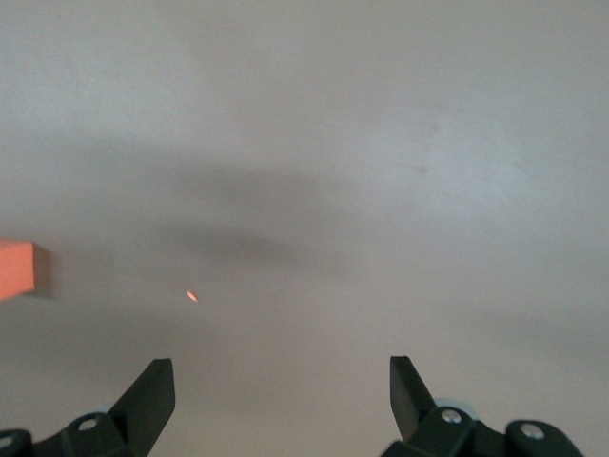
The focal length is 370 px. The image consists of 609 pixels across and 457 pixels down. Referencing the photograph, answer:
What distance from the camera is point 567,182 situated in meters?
0.387

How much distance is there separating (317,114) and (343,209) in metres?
0.108

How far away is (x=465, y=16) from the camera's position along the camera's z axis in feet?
1.212

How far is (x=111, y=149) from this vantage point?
0.426 meters

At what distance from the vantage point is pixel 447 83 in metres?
0.382

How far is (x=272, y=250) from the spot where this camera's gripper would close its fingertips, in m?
0.270

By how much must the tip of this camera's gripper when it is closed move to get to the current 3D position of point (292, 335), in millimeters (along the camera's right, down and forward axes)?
(-7, 68, 282)

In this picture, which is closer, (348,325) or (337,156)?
(337,156)

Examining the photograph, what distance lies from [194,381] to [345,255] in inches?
9.99

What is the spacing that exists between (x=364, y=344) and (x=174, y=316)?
0.773 feet

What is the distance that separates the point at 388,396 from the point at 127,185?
0.403 meters

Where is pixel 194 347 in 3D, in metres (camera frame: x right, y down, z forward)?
(-0.141, 0.148, 0.460)

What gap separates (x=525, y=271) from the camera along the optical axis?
1.336ft

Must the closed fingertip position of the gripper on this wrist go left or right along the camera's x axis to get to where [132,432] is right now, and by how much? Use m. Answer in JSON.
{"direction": "left", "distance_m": 0.044}

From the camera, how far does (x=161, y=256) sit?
0.444 metres

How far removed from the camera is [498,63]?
0.374 metres

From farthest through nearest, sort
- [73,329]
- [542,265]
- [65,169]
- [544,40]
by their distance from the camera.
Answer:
[73,329] > [65,169] > [542,265] > [544,40]

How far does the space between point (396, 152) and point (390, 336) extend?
21.3 centimetres

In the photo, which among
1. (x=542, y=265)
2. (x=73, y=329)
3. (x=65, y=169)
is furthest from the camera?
(x=73, y=329)

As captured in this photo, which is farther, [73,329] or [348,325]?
[73,329]

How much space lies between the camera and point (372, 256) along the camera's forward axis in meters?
0.420

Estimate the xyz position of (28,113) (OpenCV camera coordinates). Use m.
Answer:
(-0.327, -0.136, 0.427)

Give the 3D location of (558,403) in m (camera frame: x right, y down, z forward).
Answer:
(0.296, 0.204, 0.430)

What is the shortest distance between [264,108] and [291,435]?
404mm

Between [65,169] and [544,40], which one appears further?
[65,169]

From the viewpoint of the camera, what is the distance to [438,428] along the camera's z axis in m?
0.099

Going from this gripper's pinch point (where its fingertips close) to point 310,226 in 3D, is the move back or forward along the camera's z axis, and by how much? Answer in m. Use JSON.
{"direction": "forward", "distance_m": 0.257}
